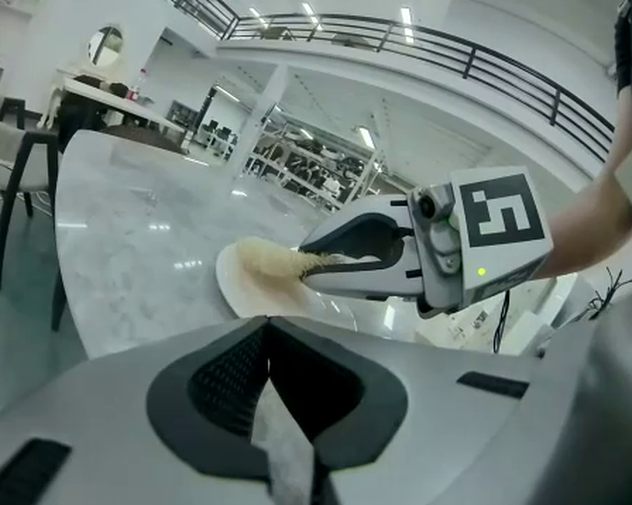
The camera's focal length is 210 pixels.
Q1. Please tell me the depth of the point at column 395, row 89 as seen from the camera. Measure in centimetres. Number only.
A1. 219.4

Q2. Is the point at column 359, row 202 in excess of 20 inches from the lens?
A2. no

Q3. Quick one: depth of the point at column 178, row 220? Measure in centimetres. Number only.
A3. 20.9

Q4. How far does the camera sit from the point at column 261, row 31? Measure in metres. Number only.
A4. 2.944

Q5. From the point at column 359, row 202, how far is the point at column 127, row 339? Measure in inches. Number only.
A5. 8.2

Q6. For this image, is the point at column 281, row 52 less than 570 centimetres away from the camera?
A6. yes

